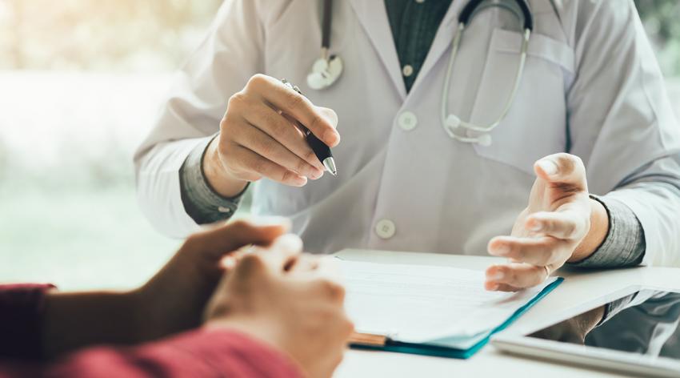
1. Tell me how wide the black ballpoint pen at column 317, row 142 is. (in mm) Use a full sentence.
To fit around the black ballpoint pen at column 317, row 142, the fingers should spread 12 mm.
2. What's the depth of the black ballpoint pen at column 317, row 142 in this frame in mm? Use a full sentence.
In this image, the depth of the black ballpoint pen at column 317, row 142 is roughly 1044 mm.
